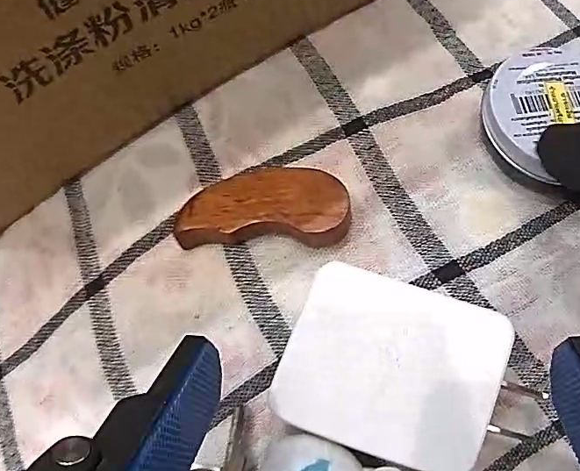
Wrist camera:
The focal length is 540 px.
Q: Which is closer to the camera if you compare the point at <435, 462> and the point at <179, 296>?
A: The point at <435, 462>
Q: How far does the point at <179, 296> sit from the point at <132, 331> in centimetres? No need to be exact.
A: 2 cm
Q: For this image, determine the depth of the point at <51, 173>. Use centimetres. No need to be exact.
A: 18 cm
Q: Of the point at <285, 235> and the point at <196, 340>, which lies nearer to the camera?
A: The point at <196, 340>
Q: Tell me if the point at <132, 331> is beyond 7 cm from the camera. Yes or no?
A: Yes
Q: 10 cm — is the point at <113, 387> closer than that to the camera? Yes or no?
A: No
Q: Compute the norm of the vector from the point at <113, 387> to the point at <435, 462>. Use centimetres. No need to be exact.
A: 10 cm
